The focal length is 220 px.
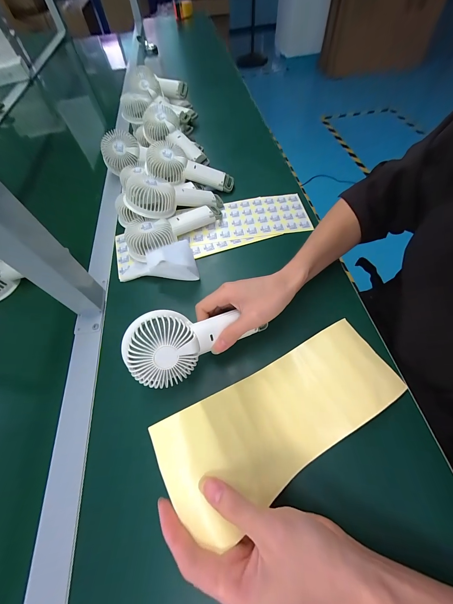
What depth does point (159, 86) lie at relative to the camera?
2.071 ft

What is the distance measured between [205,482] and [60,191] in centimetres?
131.8

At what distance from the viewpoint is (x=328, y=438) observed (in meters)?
0.257

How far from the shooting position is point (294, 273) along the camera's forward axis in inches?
11.17

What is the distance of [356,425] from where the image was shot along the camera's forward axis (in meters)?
0.257

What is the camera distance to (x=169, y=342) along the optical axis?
253 mm

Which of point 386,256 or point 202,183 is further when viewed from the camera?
point 202,183

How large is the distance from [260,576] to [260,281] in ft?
0.832

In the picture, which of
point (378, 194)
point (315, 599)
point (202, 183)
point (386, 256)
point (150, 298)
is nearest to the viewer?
point (315, 599)

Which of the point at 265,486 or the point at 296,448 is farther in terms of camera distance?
the point at 296,448

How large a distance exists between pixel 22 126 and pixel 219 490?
1.677m

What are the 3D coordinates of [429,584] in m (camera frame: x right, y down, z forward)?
(0.162, 0.225, 0.178)

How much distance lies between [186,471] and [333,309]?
0.281m

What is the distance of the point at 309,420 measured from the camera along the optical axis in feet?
0.874

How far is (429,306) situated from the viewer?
0.249m

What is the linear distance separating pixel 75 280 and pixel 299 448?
13.77 inches

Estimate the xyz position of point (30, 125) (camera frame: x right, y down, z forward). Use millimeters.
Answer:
(-965, -870, 1098)

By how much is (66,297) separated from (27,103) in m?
1.303

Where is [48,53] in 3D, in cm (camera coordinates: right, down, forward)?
(-109.9, -153.7, 138.3)

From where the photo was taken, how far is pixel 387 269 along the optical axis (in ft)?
1.459

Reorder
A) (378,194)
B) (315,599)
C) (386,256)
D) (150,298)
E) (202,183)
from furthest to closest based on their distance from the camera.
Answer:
(202,183) → (386,256) → (150,298) → (378,194) → (315,599)

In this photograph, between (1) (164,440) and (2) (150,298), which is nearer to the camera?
(1) (164,440)

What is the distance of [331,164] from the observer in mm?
1591
